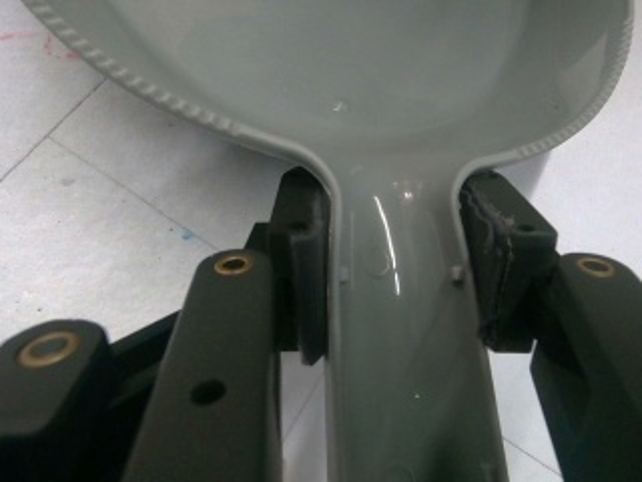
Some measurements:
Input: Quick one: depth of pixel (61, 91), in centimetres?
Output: 12.1
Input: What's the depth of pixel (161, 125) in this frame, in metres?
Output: 0.123
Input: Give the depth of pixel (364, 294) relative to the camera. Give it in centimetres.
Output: 8.8
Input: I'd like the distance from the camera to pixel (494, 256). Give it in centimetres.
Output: 8.0
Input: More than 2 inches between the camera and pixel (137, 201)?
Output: Yes.
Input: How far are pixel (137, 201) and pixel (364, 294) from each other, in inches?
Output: 2.6
